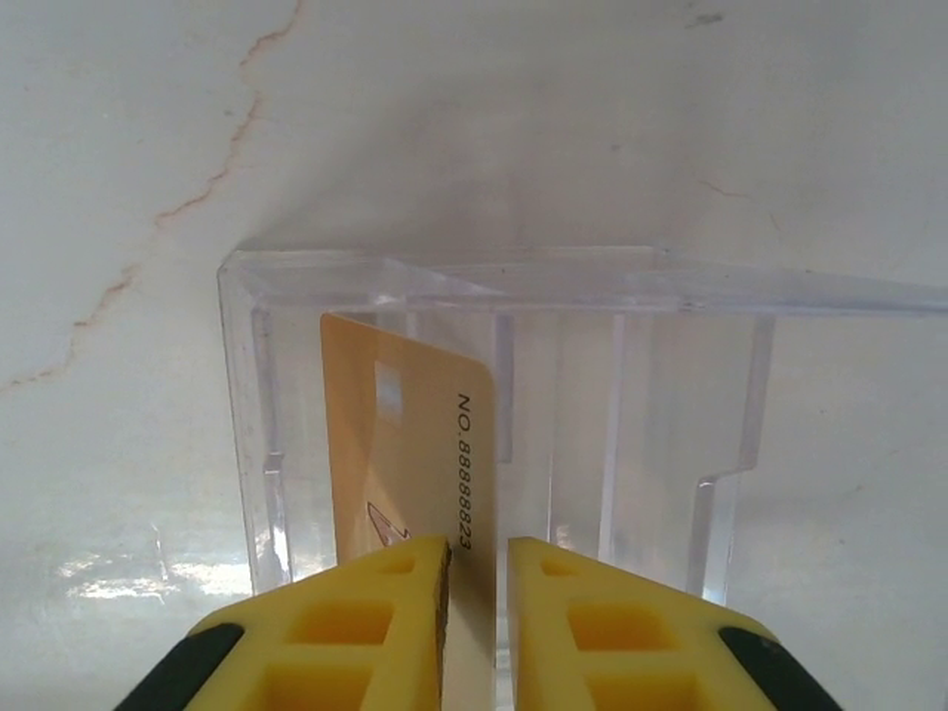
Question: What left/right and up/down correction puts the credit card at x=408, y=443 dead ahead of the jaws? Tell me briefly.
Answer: You'd go 0.5 inches left and 0.7 inches up.

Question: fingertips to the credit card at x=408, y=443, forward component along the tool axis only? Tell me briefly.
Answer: Approximately 0.4 inches.

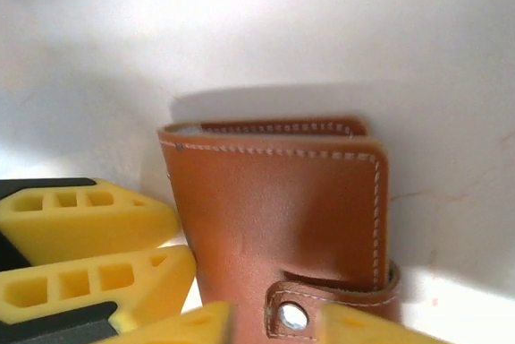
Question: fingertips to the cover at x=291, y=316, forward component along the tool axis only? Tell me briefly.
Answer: Approximately 0.3 inches.

